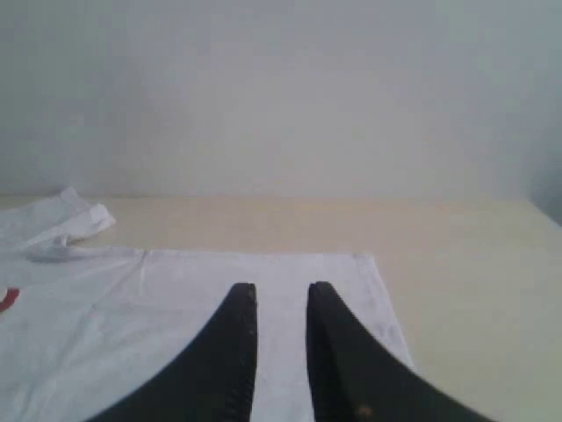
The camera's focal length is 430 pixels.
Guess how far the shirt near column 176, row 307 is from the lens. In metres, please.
Maybe 0.455 m.

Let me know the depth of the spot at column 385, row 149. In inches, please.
Estimated at 26.2 in.

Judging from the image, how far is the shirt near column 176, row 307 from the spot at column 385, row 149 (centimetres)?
Straight line: 39.1 cm.

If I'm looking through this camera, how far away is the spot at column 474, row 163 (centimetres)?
Looks like 67.6 cm.

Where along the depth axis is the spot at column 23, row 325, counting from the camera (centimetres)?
Roughly 42.6 cm.

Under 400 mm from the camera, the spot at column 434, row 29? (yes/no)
no

